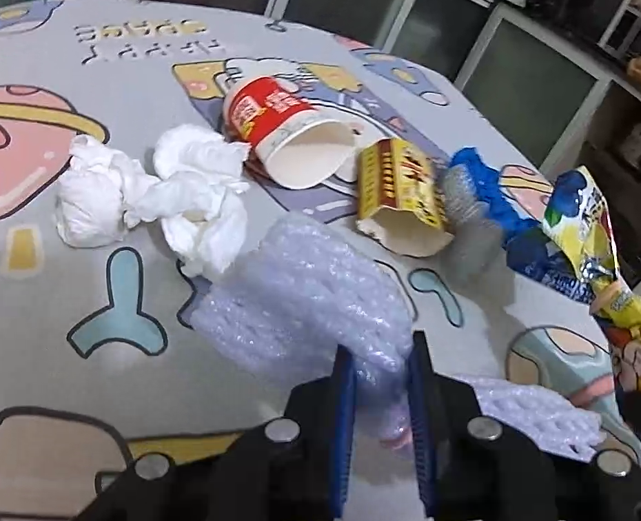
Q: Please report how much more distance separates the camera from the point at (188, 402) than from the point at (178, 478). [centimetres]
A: 10.7
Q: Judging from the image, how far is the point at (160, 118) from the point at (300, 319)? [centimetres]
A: 26.5
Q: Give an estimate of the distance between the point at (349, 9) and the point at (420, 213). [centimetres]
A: 132.8
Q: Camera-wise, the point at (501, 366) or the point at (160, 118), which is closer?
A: point at (501, 366)
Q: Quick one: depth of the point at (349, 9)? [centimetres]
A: 130.2
